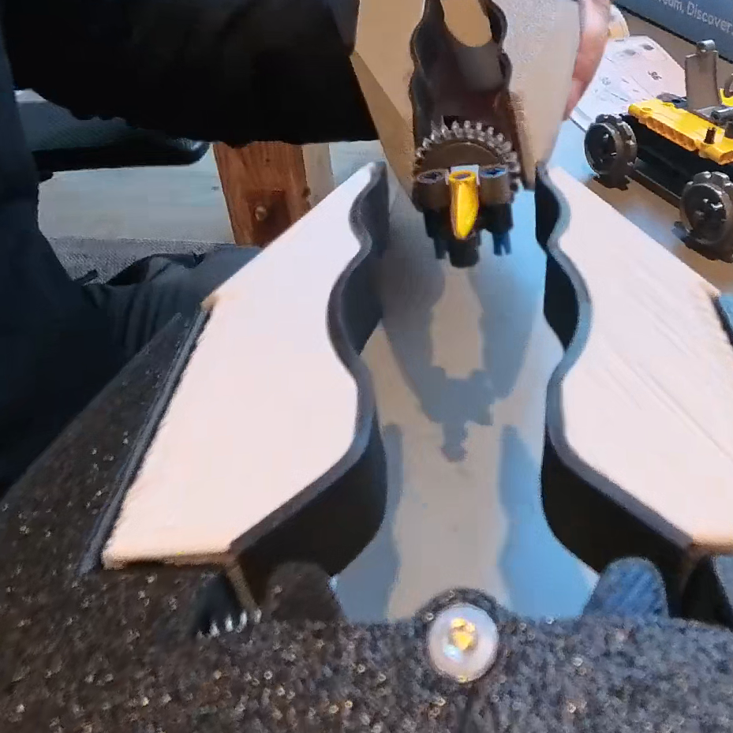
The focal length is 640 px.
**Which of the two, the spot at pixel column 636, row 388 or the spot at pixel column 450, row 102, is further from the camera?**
the spot at pixel column 450, row 102

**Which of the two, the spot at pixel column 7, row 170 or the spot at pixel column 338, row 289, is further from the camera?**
the spot at pixel column 7, row 170

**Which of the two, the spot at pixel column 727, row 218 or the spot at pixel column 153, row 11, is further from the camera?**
the spot at pixel column 153, row 11

